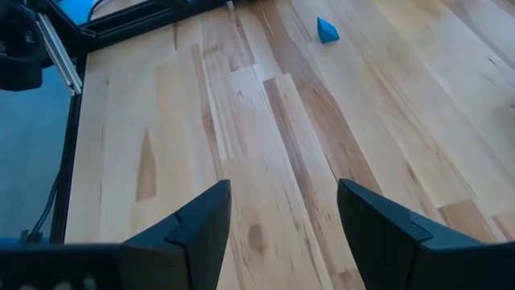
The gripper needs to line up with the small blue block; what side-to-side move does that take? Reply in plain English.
9.0 centimetres right to line up with the small blue block.

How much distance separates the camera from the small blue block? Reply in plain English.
40.6 centimetres from the camera.

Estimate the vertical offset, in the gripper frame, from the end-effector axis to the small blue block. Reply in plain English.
Estimate: 7.7 centimetres up.

